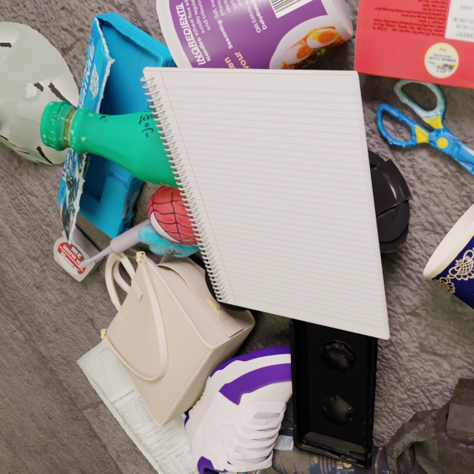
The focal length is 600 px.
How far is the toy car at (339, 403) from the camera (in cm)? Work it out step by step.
Edges: (334, 329), (327, 457)
True size ≈ 13.6 cm
Size in the image = √((334 - 327)² + (457 - 329)²) = 128 px
Depth = focal length × true size / size in the image = 600 × 13.6 / 128 = 63.8 cm
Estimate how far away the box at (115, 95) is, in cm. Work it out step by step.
Edges: (113, 13), (67, 236)
True size ≈ 24.3 cm
Size in the image = √((113 - 67)² + (236 - 13)²) = 228 px
Depth = focal length × true size / size in the image = 600 × 24.3 / 228 = 63.9 cm
